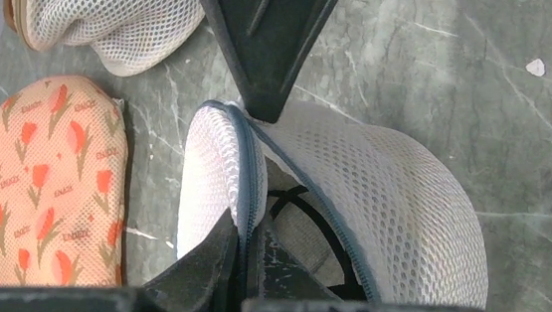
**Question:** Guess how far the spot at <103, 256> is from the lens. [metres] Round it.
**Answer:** Roughly 0.36 metres.

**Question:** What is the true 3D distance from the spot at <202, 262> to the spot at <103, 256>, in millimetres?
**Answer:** Roughly 307 millimetres.

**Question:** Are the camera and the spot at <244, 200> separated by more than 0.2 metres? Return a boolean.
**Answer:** False

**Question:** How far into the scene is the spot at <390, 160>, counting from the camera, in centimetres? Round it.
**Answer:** Roughly 17 centimetres.

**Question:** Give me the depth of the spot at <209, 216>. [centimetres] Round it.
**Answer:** Roughly 18 centimetres.

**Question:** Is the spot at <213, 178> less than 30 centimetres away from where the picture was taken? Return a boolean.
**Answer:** True

